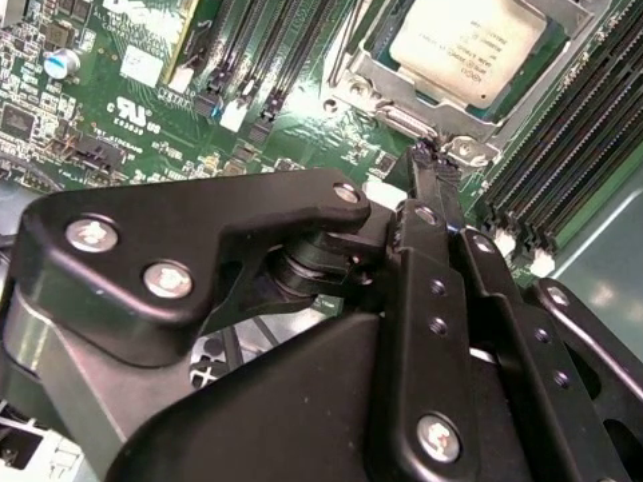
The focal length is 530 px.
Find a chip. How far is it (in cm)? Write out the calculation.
Pixel: (15, 122)
Opposite edges: (0, 117), (33, 128)
Span in pixels = √((33 - 0)² + (128 - 117)²) = 35 px
Real span ≈ 1.3 cm
Depth = focal length × real span / span in pixels = 530 × 1.3 / 35 = 19.7 cm
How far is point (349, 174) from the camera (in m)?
0.21
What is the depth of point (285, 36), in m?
0.18
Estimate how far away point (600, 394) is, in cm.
10.4
